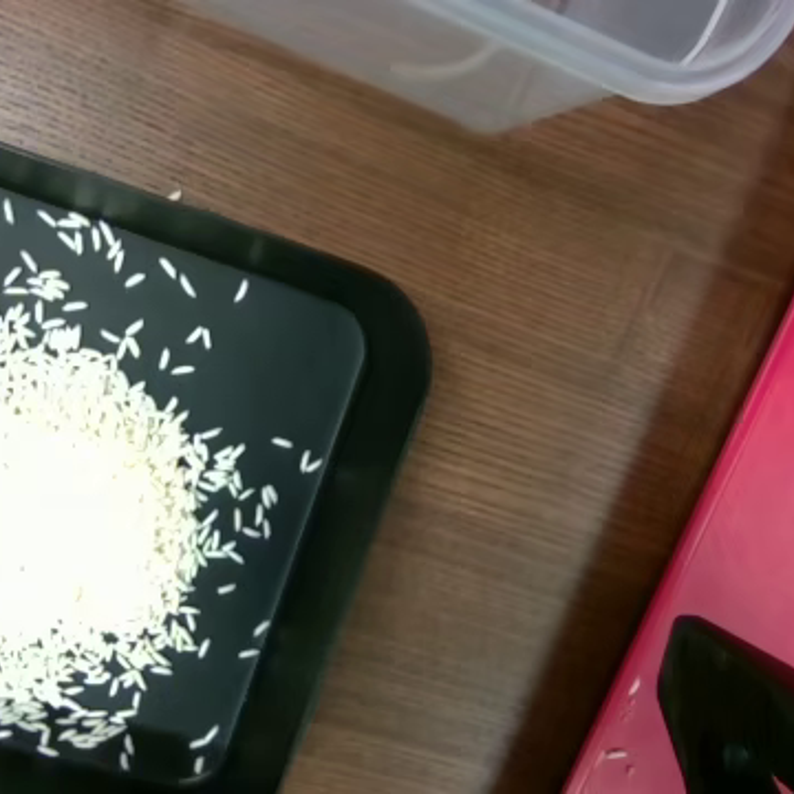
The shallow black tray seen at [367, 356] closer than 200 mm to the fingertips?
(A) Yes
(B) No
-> A
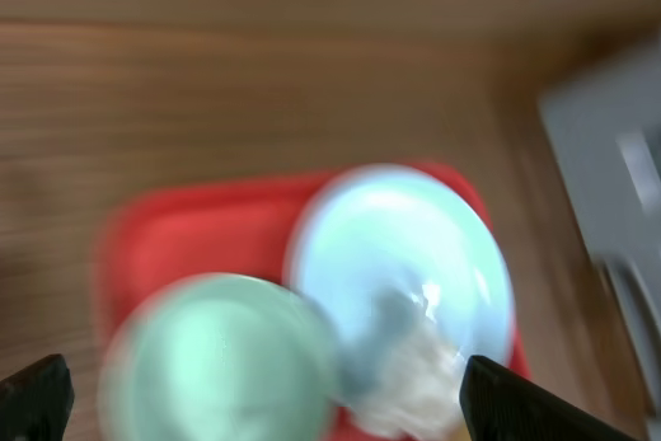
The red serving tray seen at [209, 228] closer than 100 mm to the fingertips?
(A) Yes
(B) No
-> B
